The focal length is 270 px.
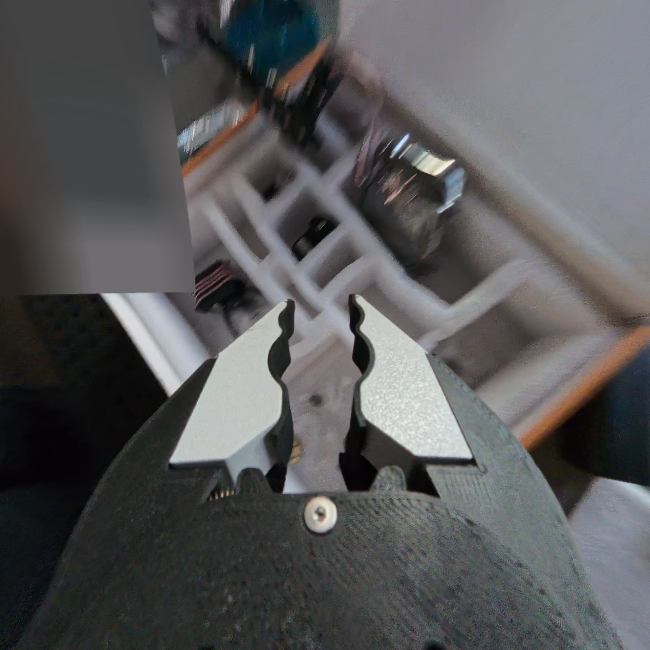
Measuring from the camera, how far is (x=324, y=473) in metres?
0.255

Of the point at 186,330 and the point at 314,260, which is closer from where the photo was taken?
the point at 314,260

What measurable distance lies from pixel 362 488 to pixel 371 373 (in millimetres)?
206

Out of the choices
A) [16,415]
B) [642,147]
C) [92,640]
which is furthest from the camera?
[16,415]

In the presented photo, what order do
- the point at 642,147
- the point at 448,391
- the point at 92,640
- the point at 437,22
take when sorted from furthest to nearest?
the point at 437,22, the point at 642,147, the point at 448,391, the point at 92,640

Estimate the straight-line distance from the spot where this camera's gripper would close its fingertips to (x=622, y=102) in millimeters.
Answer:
252

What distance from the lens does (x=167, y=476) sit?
6.0 centimetres

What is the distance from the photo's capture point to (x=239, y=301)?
0.289 meters

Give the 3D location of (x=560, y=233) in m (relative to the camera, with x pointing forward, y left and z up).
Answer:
(0.188, -0.163, 0.063)

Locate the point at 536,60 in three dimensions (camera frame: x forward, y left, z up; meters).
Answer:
(0.201, -0.156, 0.195)

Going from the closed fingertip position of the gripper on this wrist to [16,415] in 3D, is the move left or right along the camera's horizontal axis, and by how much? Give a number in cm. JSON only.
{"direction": "left", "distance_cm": 31.4}

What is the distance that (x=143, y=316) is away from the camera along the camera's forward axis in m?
0.240

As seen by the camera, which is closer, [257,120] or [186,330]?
[257,120]

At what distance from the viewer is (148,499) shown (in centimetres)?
5.6

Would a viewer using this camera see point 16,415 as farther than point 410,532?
Yes

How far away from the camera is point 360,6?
0.229m

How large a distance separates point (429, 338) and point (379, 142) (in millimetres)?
166

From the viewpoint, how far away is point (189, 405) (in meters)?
0.076

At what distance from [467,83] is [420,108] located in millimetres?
37

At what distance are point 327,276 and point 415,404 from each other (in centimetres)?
17.2

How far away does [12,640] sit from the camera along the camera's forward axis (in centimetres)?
23.7

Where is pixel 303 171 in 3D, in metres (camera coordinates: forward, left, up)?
(0.236, 0.019, 0.132)

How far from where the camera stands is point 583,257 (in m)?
0.185

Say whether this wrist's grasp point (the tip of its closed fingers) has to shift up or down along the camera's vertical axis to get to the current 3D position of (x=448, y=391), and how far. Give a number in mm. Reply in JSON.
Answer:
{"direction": "down", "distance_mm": 33}

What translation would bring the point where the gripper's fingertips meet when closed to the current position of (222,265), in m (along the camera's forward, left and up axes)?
(0.127, 0.104, 0.047)

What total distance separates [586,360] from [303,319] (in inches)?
7.88

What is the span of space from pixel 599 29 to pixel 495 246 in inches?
6.54
